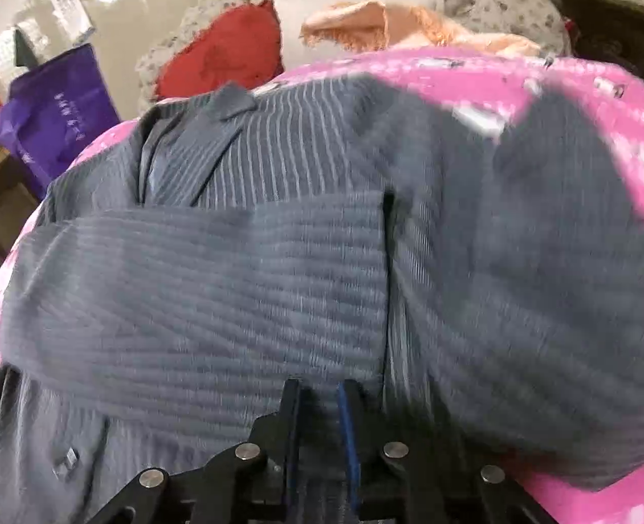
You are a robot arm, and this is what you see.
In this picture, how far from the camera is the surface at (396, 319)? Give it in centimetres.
11.5 centimetres, roughly.
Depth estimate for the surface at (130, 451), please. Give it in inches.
The surface at (130, 451) sits about 4.1 inches away.
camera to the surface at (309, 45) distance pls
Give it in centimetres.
I'd estimate 56.6 centimetres.
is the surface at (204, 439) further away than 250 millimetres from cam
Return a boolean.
false
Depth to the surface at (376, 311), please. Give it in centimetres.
Roughly 11.9 centimetres.
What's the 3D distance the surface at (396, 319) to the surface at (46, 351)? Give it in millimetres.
That's roughly 232 millimetres.
